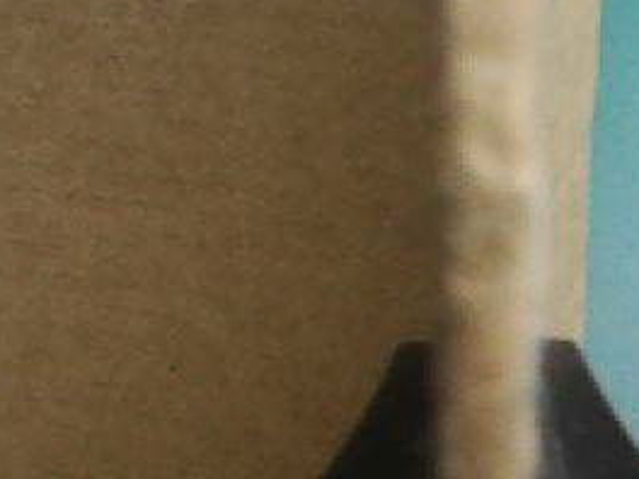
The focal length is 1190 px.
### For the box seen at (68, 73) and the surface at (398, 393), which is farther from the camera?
the box seen at (68, 73)

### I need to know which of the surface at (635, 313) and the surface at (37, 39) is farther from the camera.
the surface at (635, 313)

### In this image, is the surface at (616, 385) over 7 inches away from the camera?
yep

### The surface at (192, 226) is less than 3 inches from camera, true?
nope

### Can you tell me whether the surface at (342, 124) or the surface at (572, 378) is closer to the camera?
the surface at (572, 378)

